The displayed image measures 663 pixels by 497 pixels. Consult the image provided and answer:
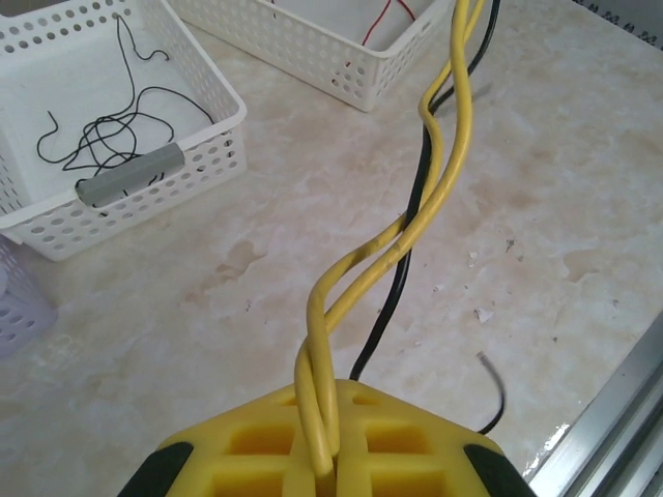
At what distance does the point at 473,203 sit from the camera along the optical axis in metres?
0.397

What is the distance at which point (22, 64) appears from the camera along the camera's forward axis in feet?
1.478

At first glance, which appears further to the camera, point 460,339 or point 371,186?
point 371,186

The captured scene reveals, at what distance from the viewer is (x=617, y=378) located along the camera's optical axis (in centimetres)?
32.3

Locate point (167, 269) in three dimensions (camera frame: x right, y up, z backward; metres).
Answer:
(-0.137, -0.015, -0.353)

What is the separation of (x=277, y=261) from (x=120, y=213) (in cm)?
13.7

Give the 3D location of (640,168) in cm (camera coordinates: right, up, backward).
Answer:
(33.4, 8.8, -42.6)

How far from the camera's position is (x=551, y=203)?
1.315 ft

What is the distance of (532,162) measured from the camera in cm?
42.4

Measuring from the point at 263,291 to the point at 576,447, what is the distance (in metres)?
0.267

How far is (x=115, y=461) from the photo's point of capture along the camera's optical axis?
0.284 metres

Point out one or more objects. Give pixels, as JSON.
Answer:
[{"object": "black cable", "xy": [399, 279]}, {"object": "doubled yellow cable", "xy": [448, 155]}]

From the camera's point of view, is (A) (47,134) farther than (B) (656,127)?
No

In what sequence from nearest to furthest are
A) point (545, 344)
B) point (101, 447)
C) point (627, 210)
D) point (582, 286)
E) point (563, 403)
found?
point (101, 447), point (563, 403), point (545, 344), point (582, 286), point (627, 210)

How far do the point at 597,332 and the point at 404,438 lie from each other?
346 millimetres

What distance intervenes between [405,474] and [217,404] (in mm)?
274

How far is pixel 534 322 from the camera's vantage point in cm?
34.3

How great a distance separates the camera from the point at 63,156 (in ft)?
1.315
